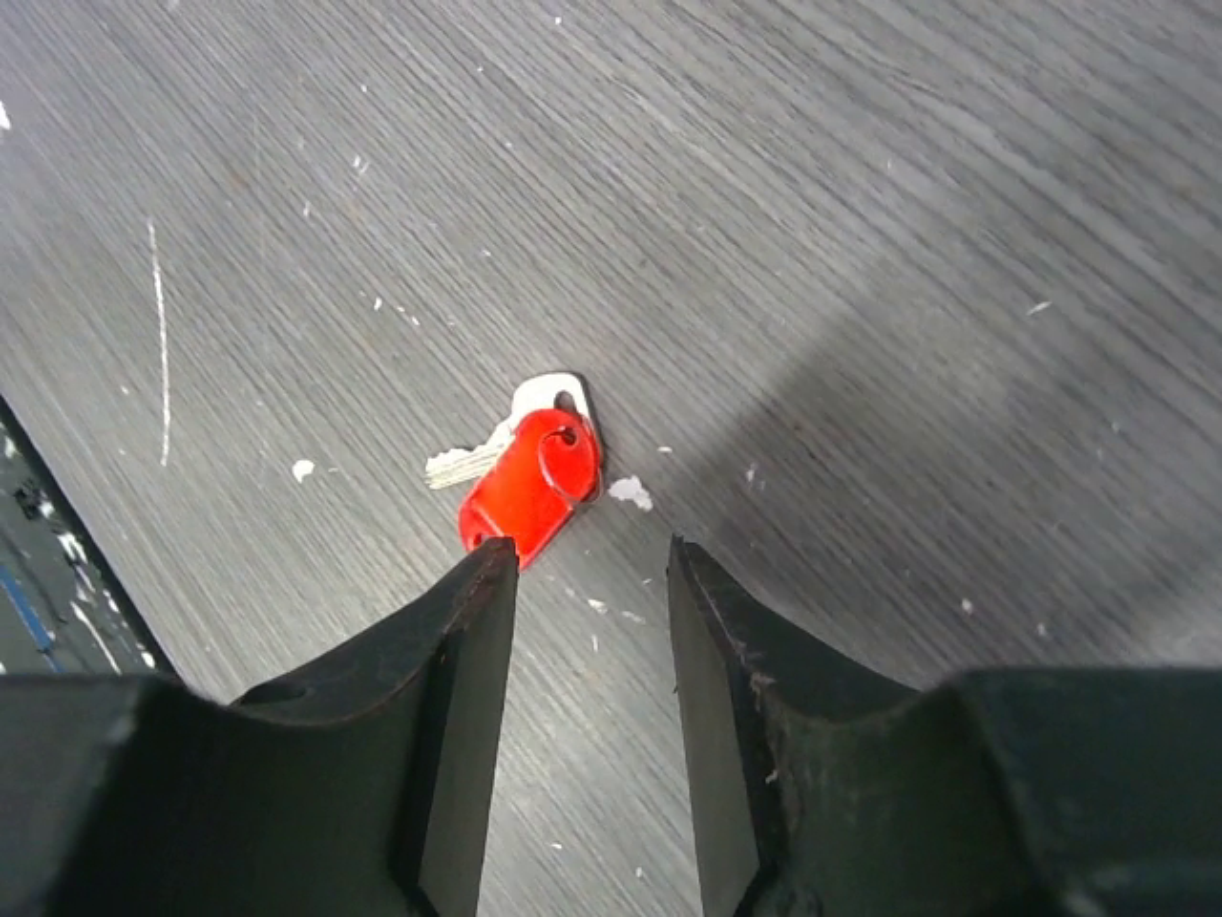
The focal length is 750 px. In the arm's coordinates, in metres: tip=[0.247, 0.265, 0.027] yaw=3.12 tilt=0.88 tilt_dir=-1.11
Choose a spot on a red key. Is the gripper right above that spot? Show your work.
Red key: at (548, 469)
Where the gripper would land: (626, 541)
Error right in the image ≈ -0.013 m
Error up in the image ≈ 0.017 m
Image right, in the arm's axes = (cos(yaw), sin(yaw)) = (cos(3.12), sin(3.12)) = (-1.000, 0.022)
Image up, in the arm's axes = (-sin(yaw), cos(yaw)) = (-0.022, -1.000)
Move = error right × image right + error up × image up = -0.013 × (-1.000, 0.022) + 0.017 × (-0.022, -1.000) = (0.013, -0.017) m
New position = tip + move = (0.247, 0.265) + (0.013, -0.017) = (0.260, 0.248) m
Distance to move = √(0.013² + (-0.017)²) = 0.021 m
Lined up (within 0.02 m)? 0.021 ≥ 0.02, so no
